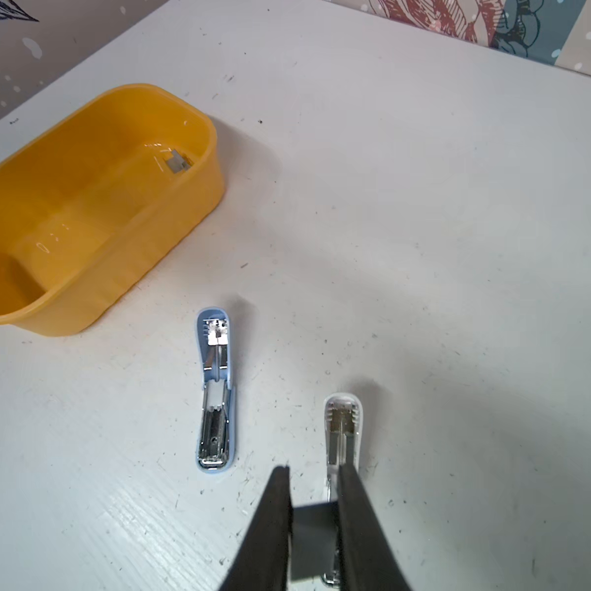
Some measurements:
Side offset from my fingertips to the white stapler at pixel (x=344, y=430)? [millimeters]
Looks like 23 millimeters right.

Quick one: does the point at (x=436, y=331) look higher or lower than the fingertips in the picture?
In the picture, the point at (x=436, y=331) appears higher than the fingertips.

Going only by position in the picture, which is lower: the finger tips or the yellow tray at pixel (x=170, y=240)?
The finger tips are lower in the picture.

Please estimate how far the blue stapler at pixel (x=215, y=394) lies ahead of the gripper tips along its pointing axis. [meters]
0.131 meters along the approach axis.

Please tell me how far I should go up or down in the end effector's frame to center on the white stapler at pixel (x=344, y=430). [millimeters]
Move the gripper 95 millimeters down.

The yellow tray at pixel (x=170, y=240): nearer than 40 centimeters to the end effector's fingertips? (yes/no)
Yes

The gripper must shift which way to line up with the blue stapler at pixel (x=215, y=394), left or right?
Left.

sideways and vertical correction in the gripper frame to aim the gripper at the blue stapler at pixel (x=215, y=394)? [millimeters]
Go 72 millimeters left and 92 millimeters down.

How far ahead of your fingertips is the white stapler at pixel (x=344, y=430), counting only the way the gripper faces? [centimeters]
About 10.1 centimeters.

